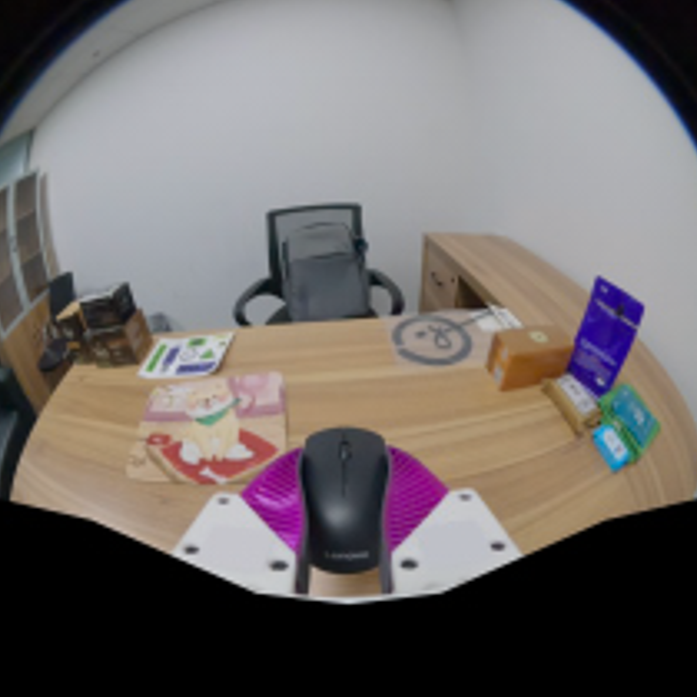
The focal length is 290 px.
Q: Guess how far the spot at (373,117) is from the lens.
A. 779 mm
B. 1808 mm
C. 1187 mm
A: C
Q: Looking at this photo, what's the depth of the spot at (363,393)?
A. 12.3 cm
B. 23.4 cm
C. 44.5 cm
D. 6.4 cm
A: C
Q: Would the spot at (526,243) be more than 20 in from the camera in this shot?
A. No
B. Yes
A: B
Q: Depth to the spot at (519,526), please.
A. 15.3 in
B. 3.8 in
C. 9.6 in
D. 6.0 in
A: C
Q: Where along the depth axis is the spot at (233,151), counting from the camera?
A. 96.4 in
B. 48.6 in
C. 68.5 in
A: B
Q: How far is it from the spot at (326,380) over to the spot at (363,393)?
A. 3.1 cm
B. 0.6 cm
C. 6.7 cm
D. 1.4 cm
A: C
